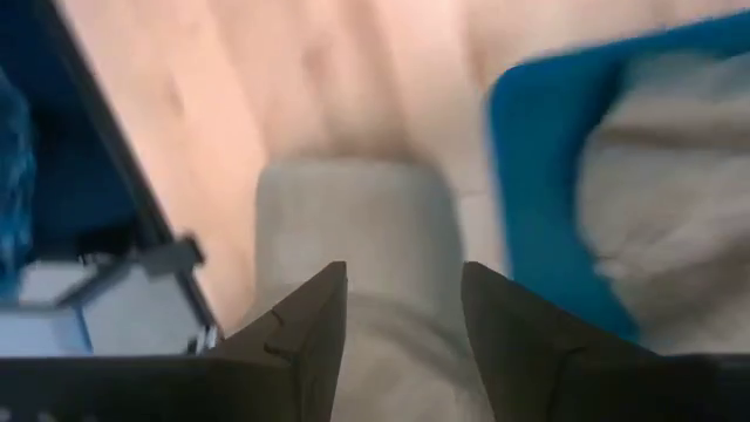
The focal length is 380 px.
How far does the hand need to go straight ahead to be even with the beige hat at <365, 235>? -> 12.0 cm.
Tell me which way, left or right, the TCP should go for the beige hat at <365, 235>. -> Left.
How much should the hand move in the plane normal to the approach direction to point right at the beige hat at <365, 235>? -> 1.6 cm to the left and 3.9 cm down.
